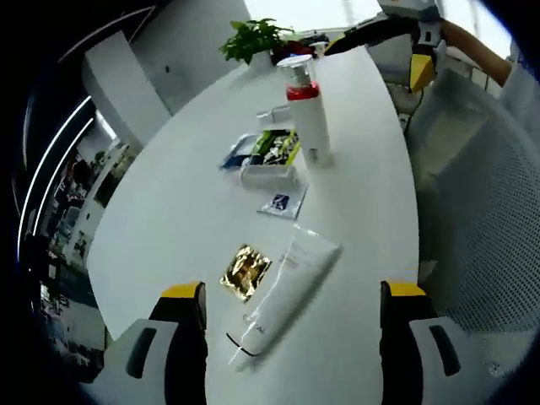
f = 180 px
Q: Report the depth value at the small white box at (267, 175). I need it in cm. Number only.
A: 25.2
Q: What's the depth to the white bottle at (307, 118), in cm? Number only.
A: 19.5
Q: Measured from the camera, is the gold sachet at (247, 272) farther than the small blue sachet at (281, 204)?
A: no
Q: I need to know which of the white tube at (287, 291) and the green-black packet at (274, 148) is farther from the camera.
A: green-black packet
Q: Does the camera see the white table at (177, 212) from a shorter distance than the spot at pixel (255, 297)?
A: no
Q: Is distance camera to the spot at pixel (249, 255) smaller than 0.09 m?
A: no
